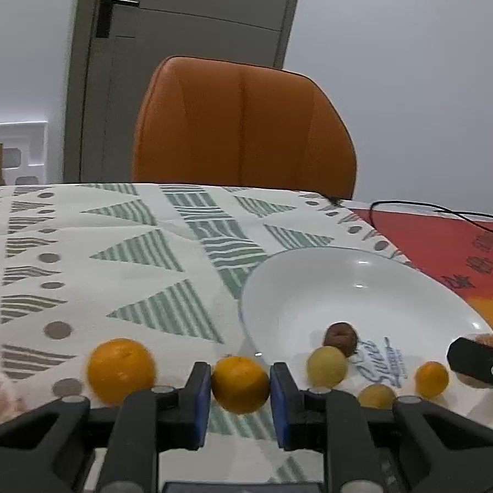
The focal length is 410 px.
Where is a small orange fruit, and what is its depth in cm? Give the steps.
Pixel: (241, 388)
Endpoints: (240, 356), (240, 414)
Size in the image = 414 - 356 = 58 px
Physical size ≈ 2.0 cm
Distance from the camera = focal length * physical size / size in the image = 410 * 2.0 / 58 = 14.1 cm
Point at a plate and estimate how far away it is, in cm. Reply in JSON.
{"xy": [406, 318], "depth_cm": 32.7}
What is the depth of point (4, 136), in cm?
134.1
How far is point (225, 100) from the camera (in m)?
0.74
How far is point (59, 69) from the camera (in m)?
1.32
